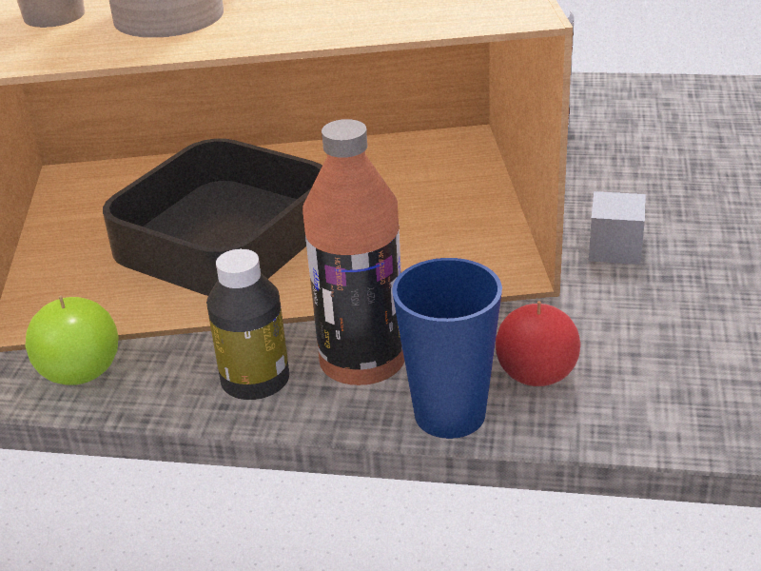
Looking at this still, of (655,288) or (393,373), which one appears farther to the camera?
(655,288)

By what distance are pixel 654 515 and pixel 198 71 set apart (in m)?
1.013

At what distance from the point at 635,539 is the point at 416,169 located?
0.829 metres

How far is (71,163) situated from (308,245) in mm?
445

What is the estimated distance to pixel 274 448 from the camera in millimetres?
791

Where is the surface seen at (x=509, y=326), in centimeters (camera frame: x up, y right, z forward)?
(-3.0, 9.2, 80.0)

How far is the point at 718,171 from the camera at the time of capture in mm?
1059

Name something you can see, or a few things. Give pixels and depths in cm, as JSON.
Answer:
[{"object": "bottle", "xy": [353, 261], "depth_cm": 76.8}]

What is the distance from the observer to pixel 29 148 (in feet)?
3.556

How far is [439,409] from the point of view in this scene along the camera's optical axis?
76.3 cm

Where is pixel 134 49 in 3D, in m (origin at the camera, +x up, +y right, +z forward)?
(0.167, -0.173, 0.789)

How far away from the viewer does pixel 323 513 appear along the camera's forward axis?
5.686 ft

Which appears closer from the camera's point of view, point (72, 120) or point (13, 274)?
point (13, 274)

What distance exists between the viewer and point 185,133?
1.126 meters

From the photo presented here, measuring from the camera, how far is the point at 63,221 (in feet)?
3.409

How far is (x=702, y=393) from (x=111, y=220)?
49.9 cm

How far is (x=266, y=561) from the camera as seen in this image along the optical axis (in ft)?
5.451

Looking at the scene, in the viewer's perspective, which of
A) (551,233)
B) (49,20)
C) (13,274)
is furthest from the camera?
(13,274)
